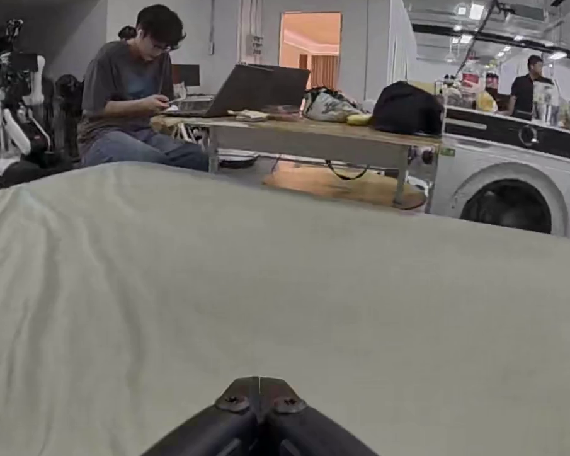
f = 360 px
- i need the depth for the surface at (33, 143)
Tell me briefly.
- Estimated at 2.26 meters.
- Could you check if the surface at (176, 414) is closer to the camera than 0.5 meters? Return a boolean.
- True
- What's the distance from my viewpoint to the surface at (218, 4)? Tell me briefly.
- 5.30 meters or so.
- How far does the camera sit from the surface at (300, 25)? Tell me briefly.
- 5.89 meters, roughly.
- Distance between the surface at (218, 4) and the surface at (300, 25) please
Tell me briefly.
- approx 1.54 meters
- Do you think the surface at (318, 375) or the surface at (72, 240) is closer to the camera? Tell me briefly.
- Should be the surface at (318, 375).
